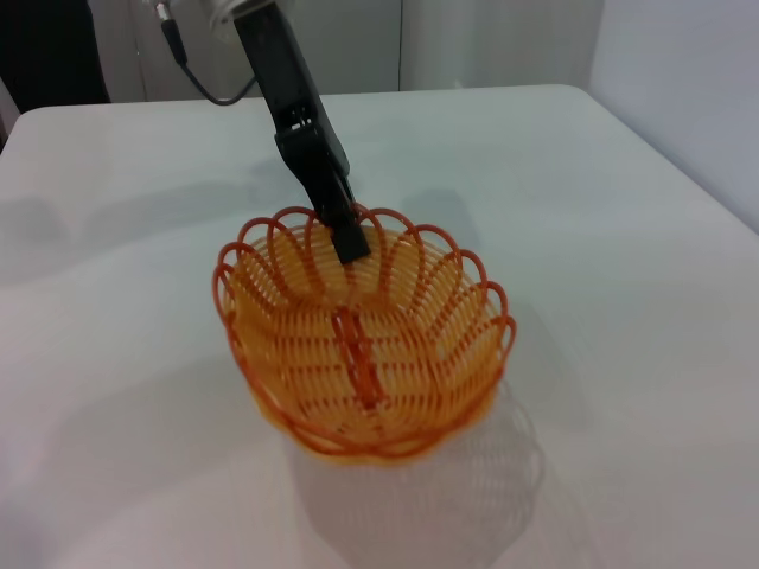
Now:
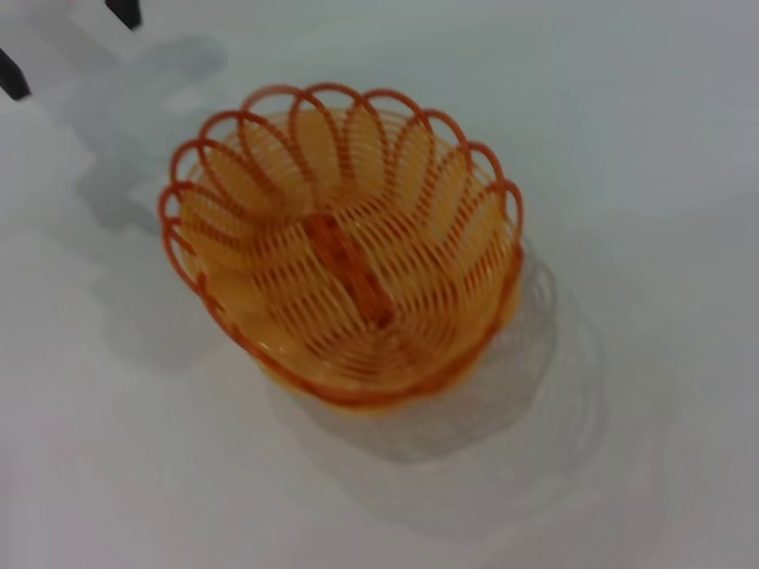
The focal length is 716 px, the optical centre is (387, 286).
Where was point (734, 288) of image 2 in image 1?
[721, 537]
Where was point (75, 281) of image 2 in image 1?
[145, 400]
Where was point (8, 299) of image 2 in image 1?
[84, 403]
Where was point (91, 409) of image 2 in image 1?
[137, 519]
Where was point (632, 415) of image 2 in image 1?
out of view
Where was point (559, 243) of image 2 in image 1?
[572, 461]
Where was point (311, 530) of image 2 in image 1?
out of view
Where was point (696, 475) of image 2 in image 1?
out of view
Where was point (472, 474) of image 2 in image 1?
out of view
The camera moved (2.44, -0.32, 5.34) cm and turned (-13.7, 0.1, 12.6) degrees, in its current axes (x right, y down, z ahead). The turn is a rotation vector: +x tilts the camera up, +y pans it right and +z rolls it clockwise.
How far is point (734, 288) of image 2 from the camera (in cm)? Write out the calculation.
In image 1: (721, 537)
Lens distortion: small
Without the rotation = (721, 537) rotated by (13.7, -0.1, -12.6) degrees = (733, 284)
Shift in y = 284 - 288 = -4 px, too small to triangulate
Estimated depth: about 31.7 cm
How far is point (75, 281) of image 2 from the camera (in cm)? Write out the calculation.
In image 1: (145, 400)
Lens distortion: small
Without the rotation = (145, 400) rotated by (13.7, -0.1, -12.6) degrees = (159, 278)
Shift in x = 159 - 75 = 84 px
Pixels from centre = 159 - 387 = -228 px
Depth = (focal length * move right - pixels from centre * move ahead) / shift = (716 * 2.44 - (-228) * 5.34) / 84 = (1747.04 - (-1217.52)) / 84 = 2964.56 / 84 = 35.3 cm
